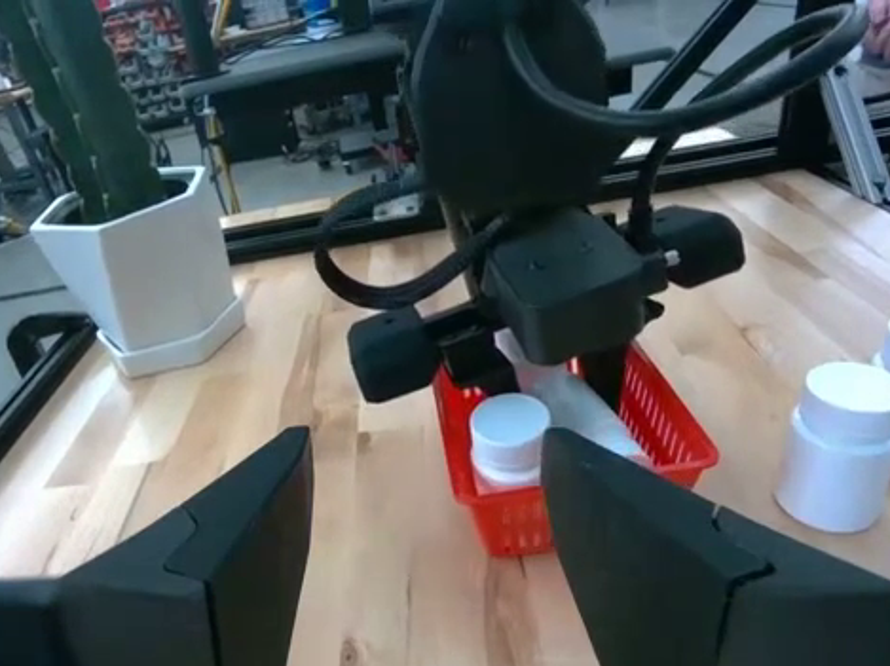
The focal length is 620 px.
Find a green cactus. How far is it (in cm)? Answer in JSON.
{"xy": [61, 50], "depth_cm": 42.7}
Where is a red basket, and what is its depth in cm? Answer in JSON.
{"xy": [509, 511], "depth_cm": 27.7}
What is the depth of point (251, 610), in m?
0.070
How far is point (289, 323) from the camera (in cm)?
55.0
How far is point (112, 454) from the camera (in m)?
0.435
